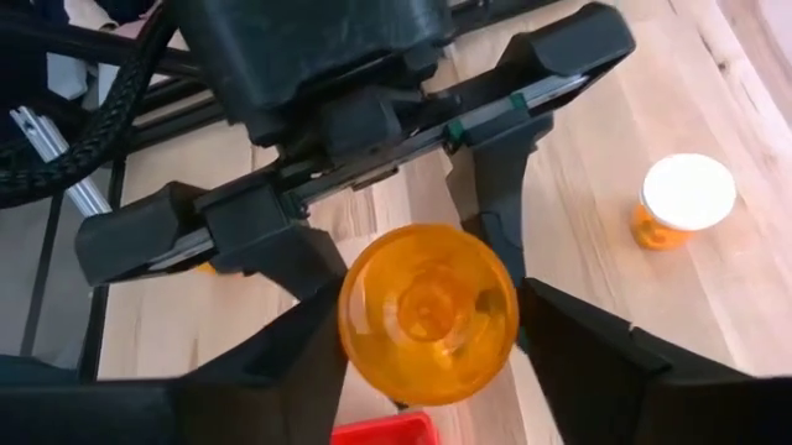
Operator: True or false: from the camera, it is false that the white cap seen at (688, 193) is left of the translucent orange pill bottle seen at (427, 302)?
Robot: true
Operator: If the arm picks up objects in order from the right of the image to the left, which does it grab first, the translucent orange pill bottle seen at (427, 302) or the white cap seen at (688, 193)?
Robot: the white cap
Operator: Dragging both straight at the camera, does the white cap seen at (688, 193) reach it after the translucent orange pill bottle seen at (427, 302)?
Robot: yes
